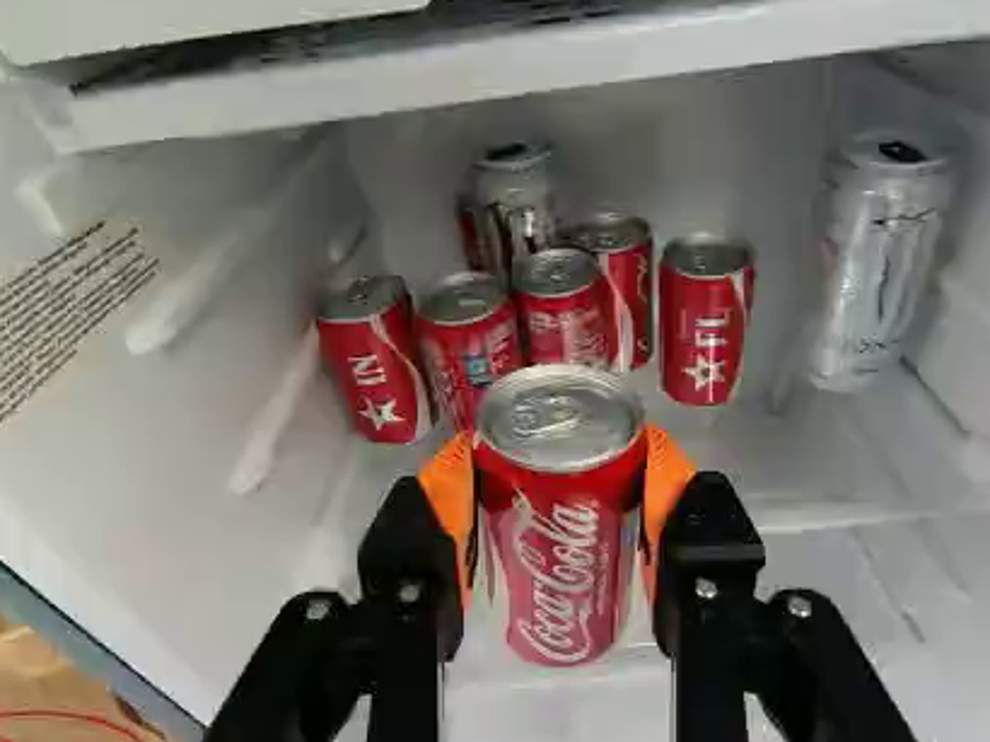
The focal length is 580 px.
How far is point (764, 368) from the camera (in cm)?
58.9
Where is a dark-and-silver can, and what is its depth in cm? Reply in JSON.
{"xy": [510, 196], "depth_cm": 36.3}
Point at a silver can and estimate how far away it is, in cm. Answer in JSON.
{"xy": [877, 264], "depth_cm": 32.1}
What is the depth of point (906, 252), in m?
0.314
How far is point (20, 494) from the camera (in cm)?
16.8
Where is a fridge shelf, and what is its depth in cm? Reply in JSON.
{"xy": [783, 455], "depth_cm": 53.4}
